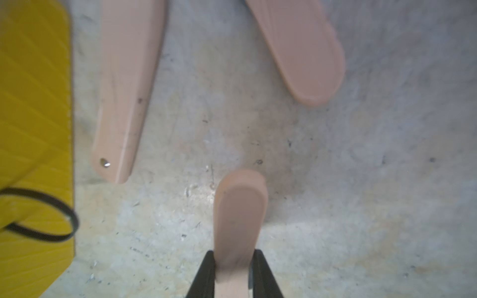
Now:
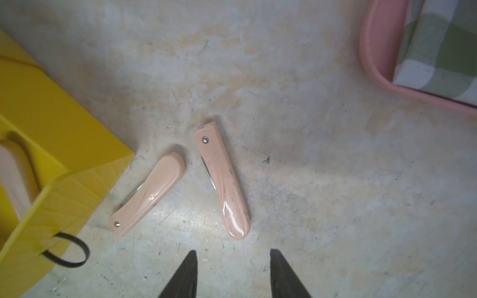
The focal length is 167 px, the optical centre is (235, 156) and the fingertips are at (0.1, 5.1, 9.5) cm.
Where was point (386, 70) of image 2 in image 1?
out of view
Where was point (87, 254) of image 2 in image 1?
[74, 220]
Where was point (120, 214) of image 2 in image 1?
[101, 144]
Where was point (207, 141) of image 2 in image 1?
out of view
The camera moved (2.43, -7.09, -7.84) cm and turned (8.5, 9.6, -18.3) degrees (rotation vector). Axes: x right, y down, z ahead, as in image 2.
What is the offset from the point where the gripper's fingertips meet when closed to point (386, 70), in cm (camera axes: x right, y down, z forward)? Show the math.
Match in image 1: out of view, so can't triangulate
Depth ≈ 12.1 cm
Right of the camera ≈ 10.9 cm
Down from the camera ≈ -5.8 cm
Offset = (right, down, depth) - fingertips = (10.9, -5.8, 12.1) - (0.1, 5.1, 9.5) = (10.8, -10.9, 2.6) cm
Between the fingers? no
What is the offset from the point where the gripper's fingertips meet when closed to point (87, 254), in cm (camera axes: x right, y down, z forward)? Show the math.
Match in image 1: (74, 220)
Lens distortion: small
Corrected for the turn = (74, 220) rotated by (-8.5, -9.6, 18.3) degrees = (-24, 192)
Shift in x = -24 - 87 = -111 px
Pixels from centre = -24 - 235 = -259 px
Depth = (focal length * move right - pixels from centre * move ahead) / shift = (167 * 2.43 - (-259) * (-7.84)) / (-111) = (405.81 - 2030.56) / (-111) = -1624.75 / (-111) = 14.6 cm
Right of the camera ≈ -13.0 cm
Down from the camera ≈ 8.0 cm
Offset = (right, down, depth) - fingertips = (-13.0, 8.0, 14.6) - (0.1, 5.1, 9.5) = (-13.1, 2.9, 5.1) cm
Between the fingers? no
